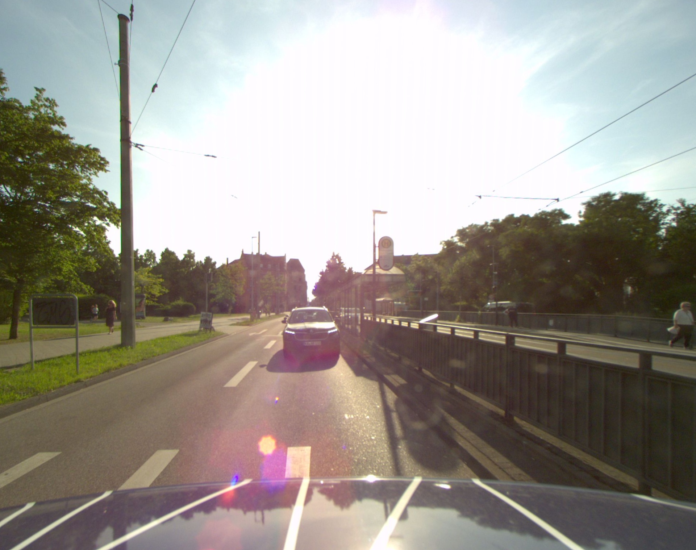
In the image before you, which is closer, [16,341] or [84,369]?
[84,369]

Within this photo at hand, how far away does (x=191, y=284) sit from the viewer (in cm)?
6383

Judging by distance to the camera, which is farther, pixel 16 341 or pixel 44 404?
pixel 16 341

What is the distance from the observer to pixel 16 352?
9.20 m

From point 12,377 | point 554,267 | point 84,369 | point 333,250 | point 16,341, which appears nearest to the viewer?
point 12,377

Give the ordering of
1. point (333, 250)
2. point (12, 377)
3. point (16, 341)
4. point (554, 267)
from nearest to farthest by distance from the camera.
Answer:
point (12, 377)
point (16, 341)
point (333, 250)
point (554, 267)

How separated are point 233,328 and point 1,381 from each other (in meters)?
18.4

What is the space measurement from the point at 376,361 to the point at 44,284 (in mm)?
13179

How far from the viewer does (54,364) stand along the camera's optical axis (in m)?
7.17

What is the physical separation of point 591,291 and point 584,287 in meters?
1.31

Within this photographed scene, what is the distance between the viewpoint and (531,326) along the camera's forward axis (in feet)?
72.1

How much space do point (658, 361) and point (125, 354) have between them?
16627 mm

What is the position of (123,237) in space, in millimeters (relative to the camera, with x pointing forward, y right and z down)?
(10456, -7605, -1272)

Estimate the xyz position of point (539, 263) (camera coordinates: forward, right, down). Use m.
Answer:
(32.33, 16.84, -0.80)

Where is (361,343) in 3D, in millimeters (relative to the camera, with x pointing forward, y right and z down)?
(12641, 460, 2652)

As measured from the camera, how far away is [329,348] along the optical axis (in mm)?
9748

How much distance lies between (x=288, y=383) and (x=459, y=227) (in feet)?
155

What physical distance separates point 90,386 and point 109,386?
20.2 inches

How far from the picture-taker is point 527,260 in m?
33.4

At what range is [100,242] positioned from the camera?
14.1m

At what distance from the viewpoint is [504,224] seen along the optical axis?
4839 centimetres

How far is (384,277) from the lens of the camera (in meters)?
13.4

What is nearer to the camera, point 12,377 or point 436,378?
point 436,378
